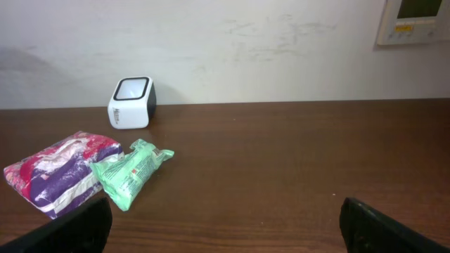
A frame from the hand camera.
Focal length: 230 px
**Question:** How far left or right of the fingertips is the green packet at pixel column 122, row 174? Report lengths in m.
**Answer:** Left 0.143 metres.

**Question:** Forward distance along the approach axis, fingertips to the green packet at pixel column 122, row 174? Report lengths in m.
**Answer:** 0.191 metres.

